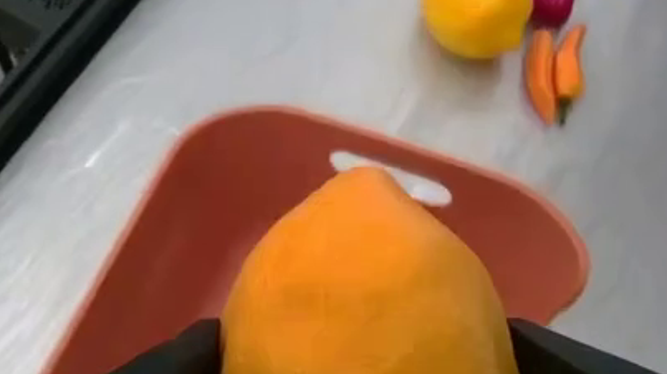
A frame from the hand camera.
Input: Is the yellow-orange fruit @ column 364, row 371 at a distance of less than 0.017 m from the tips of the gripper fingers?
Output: nope
